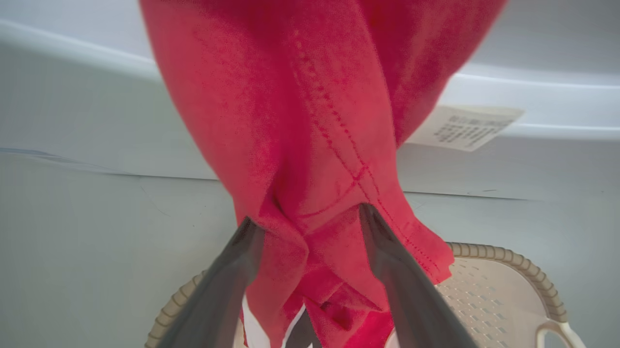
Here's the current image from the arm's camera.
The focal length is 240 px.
* **point column 550, row 297 range from camera:** 5.8 in.
* **point column 546, row 314 depth from viewpoint:** 6.0 in.
* **dist point column 550, row 297 to point column 546, row 314:** 0.6 in.
